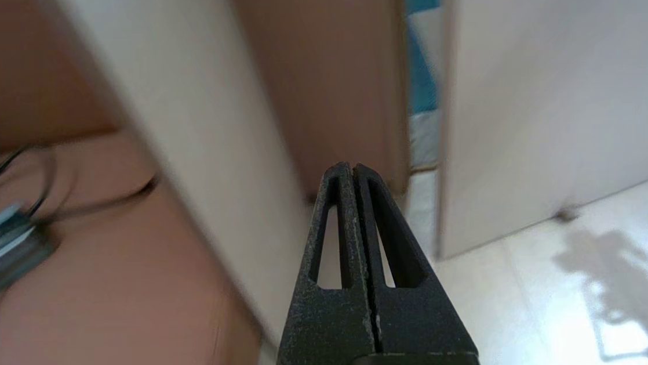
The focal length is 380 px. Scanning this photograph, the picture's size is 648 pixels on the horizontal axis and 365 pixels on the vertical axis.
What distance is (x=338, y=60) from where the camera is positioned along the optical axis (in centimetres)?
83.8

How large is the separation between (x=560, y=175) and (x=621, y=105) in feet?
0.557

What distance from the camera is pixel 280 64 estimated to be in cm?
82.6

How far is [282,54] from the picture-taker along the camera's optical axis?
0.813 m

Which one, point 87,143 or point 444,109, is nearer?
point 444,109

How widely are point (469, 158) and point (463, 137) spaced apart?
57 mm

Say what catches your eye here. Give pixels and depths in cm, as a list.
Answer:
- floor (525, 300): 80.3 cm

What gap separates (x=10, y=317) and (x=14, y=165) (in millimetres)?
384

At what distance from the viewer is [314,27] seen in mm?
783

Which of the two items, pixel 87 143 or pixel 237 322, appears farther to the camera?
pixel 87 143

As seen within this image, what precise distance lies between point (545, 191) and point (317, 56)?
1.882 feet

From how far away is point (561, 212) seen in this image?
0.886 meters

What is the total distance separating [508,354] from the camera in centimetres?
74.5

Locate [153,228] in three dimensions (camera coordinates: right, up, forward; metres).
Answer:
(-0.264, -0.071, 0.572)

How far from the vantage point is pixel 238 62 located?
64.9 centimetres

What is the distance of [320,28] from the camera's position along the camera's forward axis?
78.4cm

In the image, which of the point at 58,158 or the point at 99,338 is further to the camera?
the point at 58,158

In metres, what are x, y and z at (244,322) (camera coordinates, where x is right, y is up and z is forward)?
(-0.113, -0.198, 0.525)
